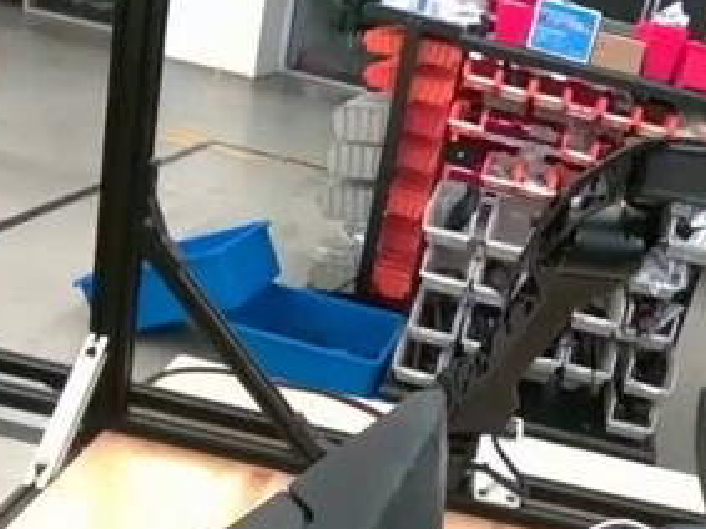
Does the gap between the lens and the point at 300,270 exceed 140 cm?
yes
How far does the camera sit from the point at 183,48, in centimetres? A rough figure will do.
579 cm
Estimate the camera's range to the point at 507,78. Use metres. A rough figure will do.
2.32 m
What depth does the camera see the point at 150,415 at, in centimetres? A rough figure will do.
91 cm
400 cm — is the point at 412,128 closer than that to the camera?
yes
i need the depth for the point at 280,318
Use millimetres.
2797 mm
